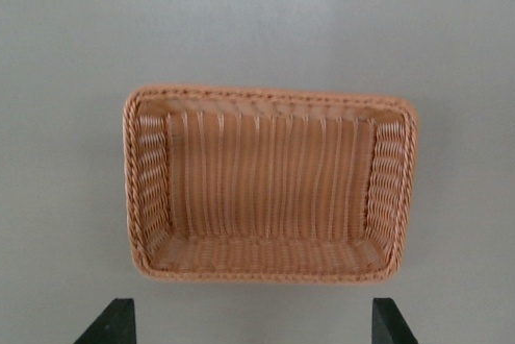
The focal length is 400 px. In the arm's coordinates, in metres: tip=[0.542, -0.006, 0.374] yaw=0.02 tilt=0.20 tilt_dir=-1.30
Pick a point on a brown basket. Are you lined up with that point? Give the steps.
Brown basket: at (254, 183)
Spot straight below the gripper: (257, 123)
Offset right in the image ~ -0.007 m
Offset up in the image ~ -0.082 m
Image right, in the arm's axes = (cos(yaw), sin(yaw)) = (cos(0.02), sin(0.02)) = (1.000, 0.020)
Image up, in the arm's axes = (-sin(yaw), cos(yaw)) = (-0.020, 1.000)
Move = offset right * image right + offset up * image up = -0.007 * (1.000, 0.020) + (-0.082) * (-0.020, 1.000) = (-0.005, -0.082) m
Goal = tip + move = (0.542, -0.006) + (-0.005, -0.082) = (0.537, -0.088) m
Length of the move = sqrt((-0.005)**2 + (-0.082)**2) = 0.082 m
Lined up (within 0.02 m)? 0.082 >= 0.02, so no
